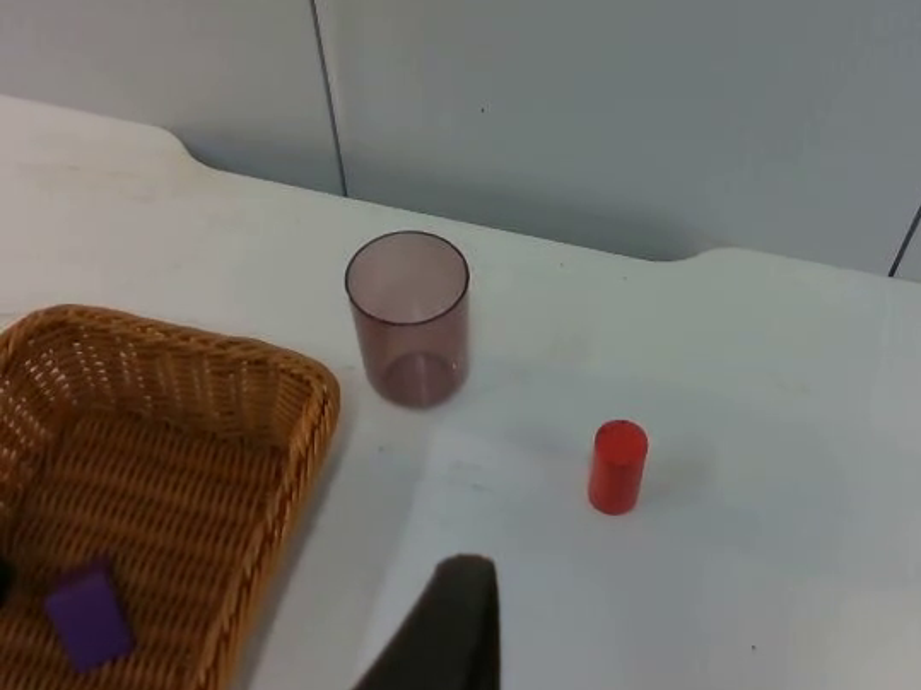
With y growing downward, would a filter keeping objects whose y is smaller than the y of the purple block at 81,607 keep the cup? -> Yes.
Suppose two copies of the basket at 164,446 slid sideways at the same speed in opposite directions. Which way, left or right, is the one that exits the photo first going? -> Left.
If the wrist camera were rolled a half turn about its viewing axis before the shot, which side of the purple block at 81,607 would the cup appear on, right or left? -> Left.
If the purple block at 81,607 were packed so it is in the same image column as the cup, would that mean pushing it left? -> No.
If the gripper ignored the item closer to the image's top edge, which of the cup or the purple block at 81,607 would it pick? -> The purple block.
